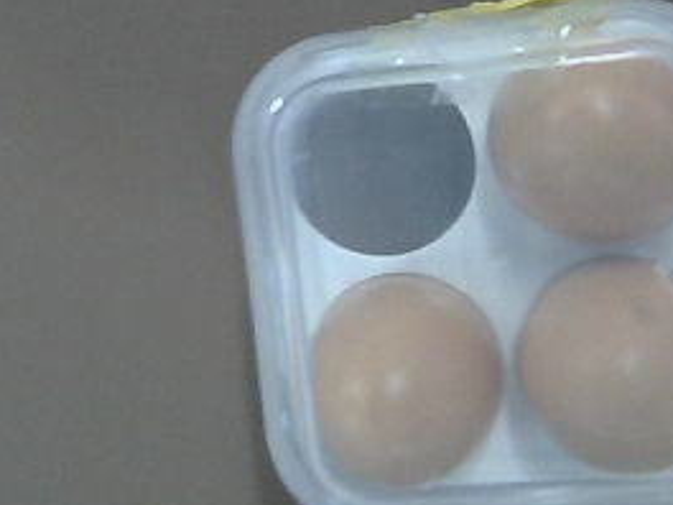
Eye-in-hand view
Width-wise, the egg at (409, 363) comes in at 38 mm.
The egg at (409, 363) is at a depth of 241 mm.
